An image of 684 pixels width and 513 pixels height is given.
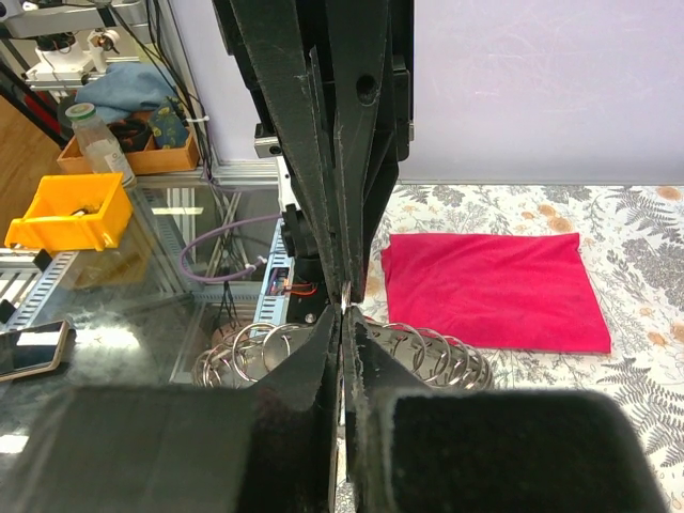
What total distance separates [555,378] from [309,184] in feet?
1.624

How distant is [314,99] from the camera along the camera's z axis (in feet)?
0.484

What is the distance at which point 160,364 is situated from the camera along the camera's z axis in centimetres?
56.2

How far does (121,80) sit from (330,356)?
1062 mm

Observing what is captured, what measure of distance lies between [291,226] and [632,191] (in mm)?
649

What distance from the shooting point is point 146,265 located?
688 mm

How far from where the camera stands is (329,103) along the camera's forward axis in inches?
5.91

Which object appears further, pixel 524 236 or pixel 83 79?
pixel 83 79

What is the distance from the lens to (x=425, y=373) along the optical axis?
1.722ft

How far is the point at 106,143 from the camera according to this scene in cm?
75.0

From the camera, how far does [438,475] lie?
30 mm

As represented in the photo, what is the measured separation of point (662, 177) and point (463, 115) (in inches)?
17.49

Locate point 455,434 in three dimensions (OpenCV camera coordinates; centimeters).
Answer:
(0.8, 1.3, 3.2)

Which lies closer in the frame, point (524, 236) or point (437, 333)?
point (437, 333)

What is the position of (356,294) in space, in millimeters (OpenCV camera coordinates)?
(4, 13, 165)

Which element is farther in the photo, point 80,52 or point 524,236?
point 80,52

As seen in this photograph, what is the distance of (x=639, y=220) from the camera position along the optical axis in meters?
0.712

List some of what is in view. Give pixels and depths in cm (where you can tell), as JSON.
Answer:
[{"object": "cloth", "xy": [486, 290], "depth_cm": 60.3}, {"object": "keyring", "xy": [428, 358]}]
